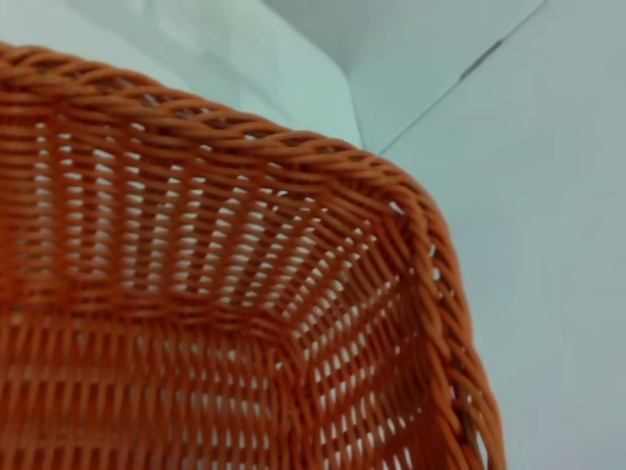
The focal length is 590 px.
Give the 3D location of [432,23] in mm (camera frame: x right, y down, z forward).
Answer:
(114, -215, 603)

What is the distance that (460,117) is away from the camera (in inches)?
21.07

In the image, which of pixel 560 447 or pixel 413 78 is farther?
pixel 413 78

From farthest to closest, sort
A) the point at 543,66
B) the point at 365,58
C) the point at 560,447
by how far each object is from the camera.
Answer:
the point at 365,58 → the point at 543,66 → the point at 560,447

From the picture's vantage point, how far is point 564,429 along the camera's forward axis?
13.34 inches

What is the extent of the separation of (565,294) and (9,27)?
14.57 inches

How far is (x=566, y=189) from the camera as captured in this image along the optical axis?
16.35 inches

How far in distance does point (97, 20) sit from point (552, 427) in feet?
1.271

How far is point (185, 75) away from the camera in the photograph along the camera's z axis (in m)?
0.446

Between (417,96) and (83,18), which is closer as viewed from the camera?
(83,18)

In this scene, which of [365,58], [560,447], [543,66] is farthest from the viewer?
[365,58]

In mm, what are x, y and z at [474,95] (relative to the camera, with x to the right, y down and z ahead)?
(140, -127, 536)

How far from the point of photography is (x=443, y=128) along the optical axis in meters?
0.546

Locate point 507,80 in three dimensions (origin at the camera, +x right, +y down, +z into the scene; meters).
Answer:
(0.161, -0.134, 0.513)

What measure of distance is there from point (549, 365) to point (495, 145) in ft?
0.648

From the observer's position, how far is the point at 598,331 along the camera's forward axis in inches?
13.80

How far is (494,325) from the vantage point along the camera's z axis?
40.6 centimetres

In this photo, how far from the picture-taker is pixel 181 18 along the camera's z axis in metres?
0.488

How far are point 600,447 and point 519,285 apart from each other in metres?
0.118

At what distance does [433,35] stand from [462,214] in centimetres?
22.1

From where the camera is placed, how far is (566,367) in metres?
0.355

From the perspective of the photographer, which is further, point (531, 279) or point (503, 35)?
point (503, 35)

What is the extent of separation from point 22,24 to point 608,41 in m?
0.405
